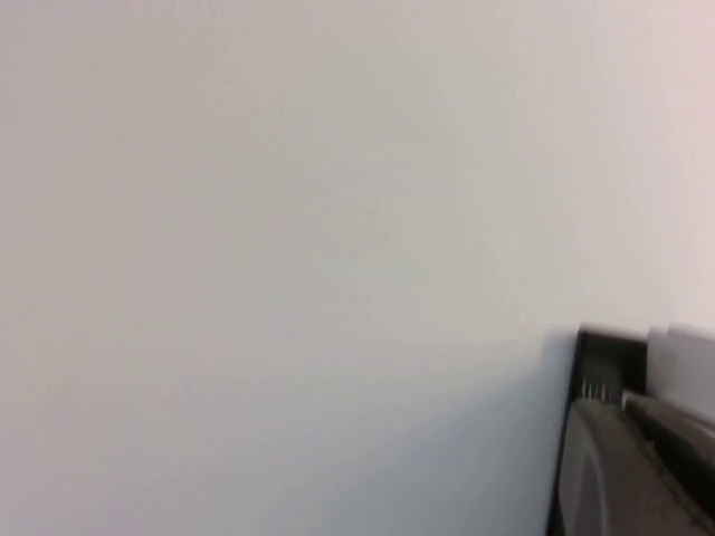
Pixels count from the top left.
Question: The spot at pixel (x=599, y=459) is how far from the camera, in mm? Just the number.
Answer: 95

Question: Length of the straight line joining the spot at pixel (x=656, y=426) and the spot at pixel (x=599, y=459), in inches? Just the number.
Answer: 0.5

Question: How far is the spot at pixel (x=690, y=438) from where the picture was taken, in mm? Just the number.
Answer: 97

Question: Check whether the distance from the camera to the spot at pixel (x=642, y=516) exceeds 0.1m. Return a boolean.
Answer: False

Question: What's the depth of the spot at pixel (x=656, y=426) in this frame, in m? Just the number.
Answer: 0.101

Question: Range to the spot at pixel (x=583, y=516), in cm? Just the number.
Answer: 10.4

